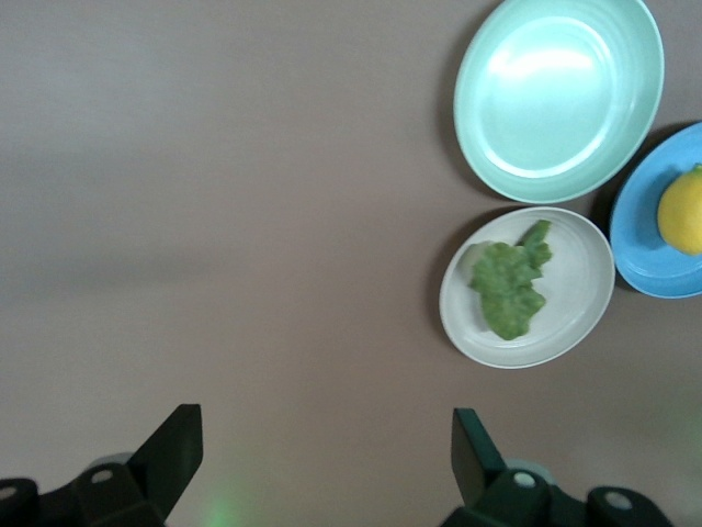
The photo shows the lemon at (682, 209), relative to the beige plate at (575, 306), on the right.
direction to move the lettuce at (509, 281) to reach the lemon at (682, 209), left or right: right
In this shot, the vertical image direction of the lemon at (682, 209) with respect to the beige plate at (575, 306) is up.
